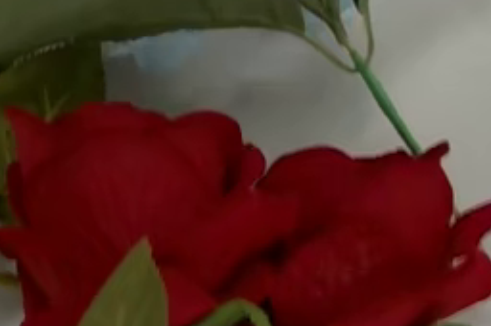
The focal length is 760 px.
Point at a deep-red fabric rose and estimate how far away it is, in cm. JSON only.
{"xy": [77, 196], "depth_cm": 19.6}
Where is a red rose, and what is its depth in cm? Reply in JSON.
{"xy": [367, 252], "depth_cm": 22.3}
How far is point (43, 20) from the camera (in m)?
0.21
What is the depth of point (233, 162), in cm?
21.8
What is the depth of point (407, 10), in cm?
32.8
